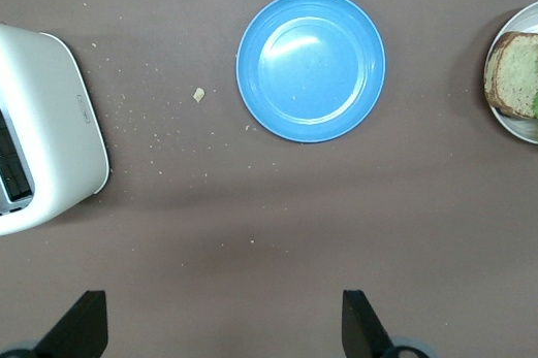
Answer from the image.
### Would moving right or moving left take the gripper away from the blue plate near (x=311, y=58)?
left

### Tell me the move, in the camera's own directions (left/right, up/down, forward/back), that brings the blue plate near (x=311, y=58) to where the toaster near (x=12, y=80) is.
319 millimeters to the left, 54 millimeters down, 145 millimeters back

